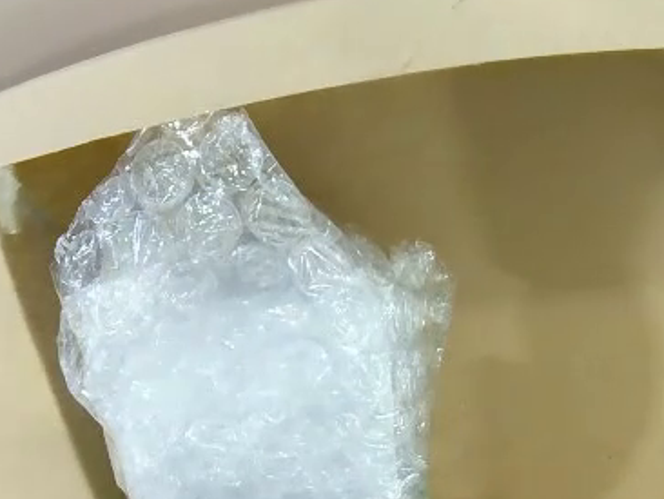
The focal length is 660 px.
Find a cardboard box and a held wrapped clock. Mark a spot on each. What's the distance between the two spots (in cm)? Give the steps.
Cardboard box: at (568, 249), depth ~ 18.1 cm
Held wrapped clock: at (251, 412), depth ~ 10.3 cm
Difference in the image plane ~ 9.6 cm
Depth difference = 18.1 - 10.3 = 7.8 cm
Total distance = sqrt(difference in the image plane**2 + depth difference**2) = sqrt(9.6**2 + 7.8**2) = 12.4 cm
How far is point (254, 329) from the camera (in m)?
0.10
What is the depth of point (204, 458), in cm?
10.6
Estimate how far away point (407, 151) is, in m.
0.18
